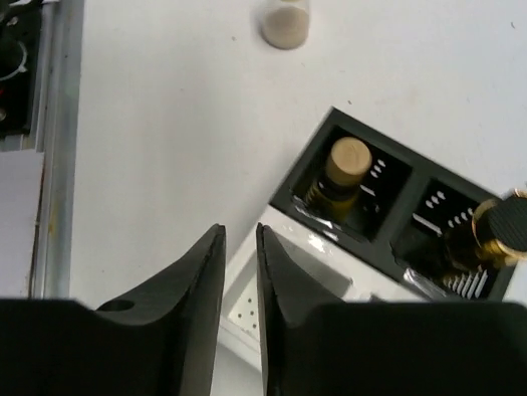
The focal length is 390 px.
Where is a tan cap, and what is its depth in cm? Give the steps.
Position in the image: (349, 160)
Edge pixels: (340, 185), (357, 140)
Span in pixels = √((357 - 340)² + (185 - 140)²) = 48 px
Actual span ≈ 3.5 cm
Depth = focal length · actual span / span in pixels = 390 · 3.5 / 48 = 28.4 cm
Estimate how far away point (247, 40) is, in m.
0.536
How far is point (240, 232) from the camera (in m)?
0.442
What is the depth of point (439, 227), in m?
0.395
